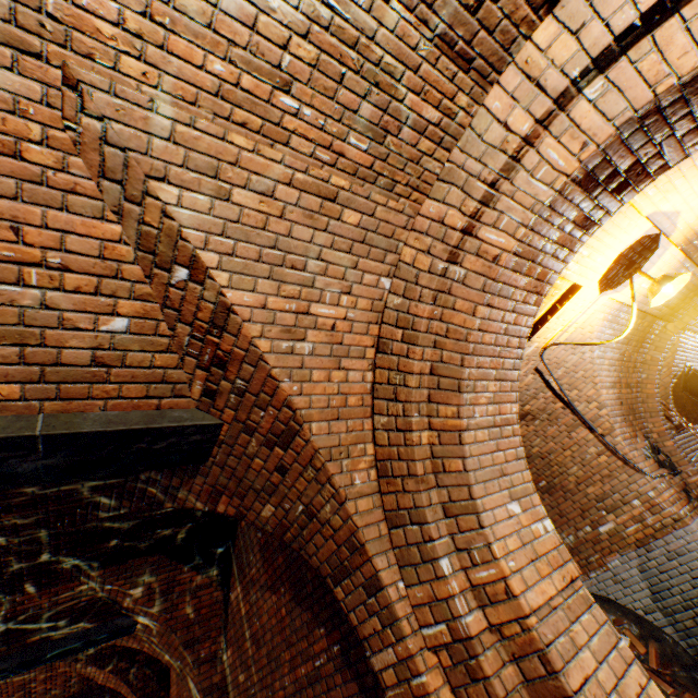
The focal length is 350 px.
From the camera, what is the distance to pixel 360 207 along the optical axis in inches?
91.0

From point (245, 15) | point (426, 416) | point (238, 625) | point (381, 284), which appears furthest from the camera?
point (238, 625)

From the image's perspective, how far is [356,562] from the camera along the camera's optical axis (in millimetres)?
2469

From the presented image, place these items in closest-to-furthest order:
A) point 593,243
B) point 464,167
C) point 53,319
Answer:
point 53,319 → point 464,167 → point 593,243

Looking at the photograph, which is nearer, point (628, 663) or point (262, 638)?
point (628, 663)

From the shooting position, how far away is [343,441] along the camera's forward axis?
2559 millimetres

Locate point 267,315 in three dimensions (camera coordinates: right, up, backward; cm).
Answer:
(-52, 21, -223)

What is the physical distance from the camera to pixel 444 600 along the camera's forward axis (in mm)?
2092

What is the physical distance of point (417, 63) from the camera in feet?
6.17

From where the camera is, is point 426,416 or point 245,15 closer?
point 245,15

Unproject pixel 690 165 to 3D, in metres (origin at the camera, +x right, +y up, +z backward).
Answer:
(3.02, 1.62, -3.08)

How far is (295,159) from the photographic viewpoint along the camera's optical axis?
6.43 feet

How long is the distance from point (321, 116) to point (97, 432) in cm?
230

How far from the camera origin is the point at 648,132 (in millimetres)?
1739

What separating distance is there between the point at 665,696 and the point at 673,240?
537cm

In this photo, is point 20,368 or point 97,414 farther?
point 97,414

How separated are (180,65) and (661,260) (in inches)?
208

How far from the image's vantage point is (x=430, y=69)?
1926 mm

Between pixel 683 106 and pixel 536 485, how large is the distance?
20.9 feet

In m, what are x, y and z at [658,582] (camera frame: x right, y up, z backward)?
(4.65, -3.52, -5.25)

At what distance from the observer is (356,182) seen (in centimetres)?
222

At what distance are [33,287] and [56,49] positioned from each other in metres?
1.05

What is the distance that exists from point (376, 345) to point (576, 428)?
4853 mm
